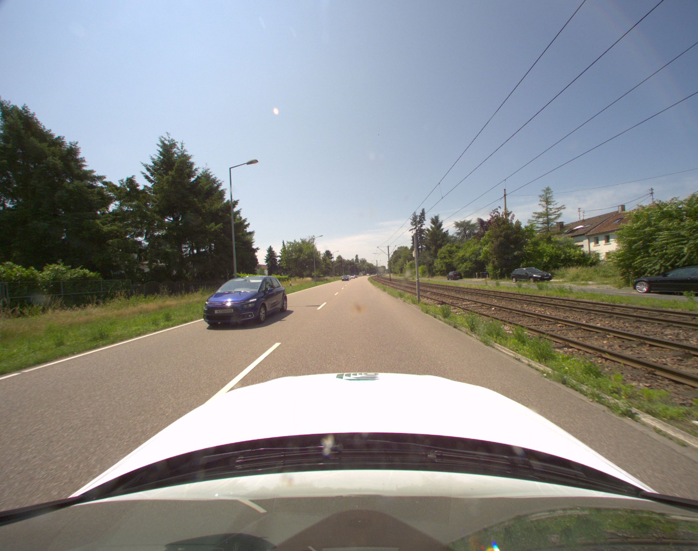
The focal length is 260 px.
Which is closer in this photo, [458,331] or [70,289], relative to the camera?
[458,331]

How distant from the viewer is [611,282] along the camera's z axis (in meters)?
19.5

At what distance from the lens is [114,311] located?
1132 centimetres

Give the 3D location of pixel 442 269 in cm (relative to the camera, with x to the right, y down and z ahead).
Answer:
(1875, -82, 5523)

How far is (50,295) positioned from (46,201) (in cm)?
990

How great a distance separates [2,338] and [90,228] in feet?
52.9

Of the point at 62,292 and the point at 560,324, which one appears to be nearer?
the point at 560,324

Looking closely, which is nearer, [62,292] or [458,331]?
[458,331]

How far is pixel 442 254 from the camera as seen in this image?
2047 inches

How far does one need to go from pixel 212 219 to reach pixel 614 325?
1198 inches

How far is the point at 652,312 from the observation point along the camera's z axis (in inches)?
325

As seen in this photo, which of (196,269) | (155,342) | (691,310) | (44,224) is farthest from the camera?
(196,269)

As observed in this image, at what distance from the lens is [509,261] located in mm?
31566

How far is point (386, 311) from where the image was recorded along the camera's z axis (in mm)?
10884

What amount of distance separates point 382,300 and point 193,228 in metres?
18.8

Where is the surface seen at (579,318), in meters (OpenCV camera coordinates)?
(6.62, 1.30, 7.67)

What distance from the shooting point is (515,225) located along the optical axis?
105 feet

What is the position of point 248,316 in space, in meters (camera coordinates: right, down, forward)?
(-3.56, 1.43, 8.80)

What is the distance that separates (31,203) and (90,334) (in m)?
21.9

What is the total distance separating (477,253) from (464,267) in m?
2.93

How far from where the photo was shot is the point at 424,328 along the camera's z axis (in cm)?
743

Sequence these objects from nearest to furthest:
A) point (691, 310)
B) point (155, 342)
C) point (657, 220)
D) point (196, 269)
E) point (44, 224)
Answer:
1. point (155, 342)
2. point (691, 310)
3. point (657, 220)
4. point (44, 224)
5. point (196, 269)

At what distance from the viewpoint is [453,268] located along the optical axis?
51745mm
